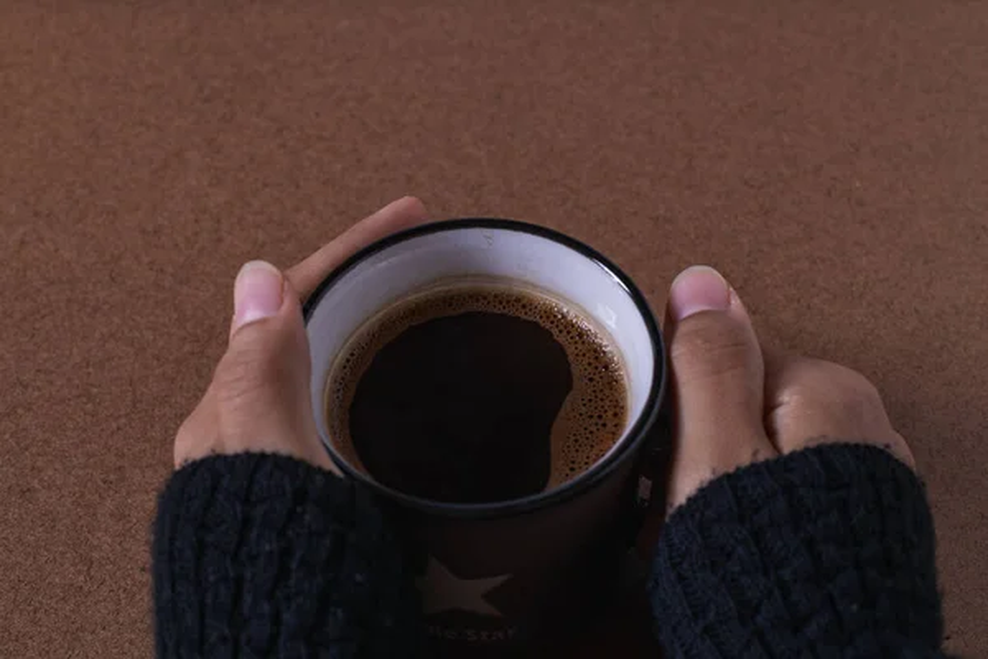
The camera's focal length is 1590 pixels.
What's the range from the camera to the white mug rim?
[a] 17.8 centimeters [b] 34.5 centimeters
b
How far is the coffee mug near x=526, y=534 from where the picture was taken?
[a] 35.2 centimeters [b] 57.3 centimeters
a
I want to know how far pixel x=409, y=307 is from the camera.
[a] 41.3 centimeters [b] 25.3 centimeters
a
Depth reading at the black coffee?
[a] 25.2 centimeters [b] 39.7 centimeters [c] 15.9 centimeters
b
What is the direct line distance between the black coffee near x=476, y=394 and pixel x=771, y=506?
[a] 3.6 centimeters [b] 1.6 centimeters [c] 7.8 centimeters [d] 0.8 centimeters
c
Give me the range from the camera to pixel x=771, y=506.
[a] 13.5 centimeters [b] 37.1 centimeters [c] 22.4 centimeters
b
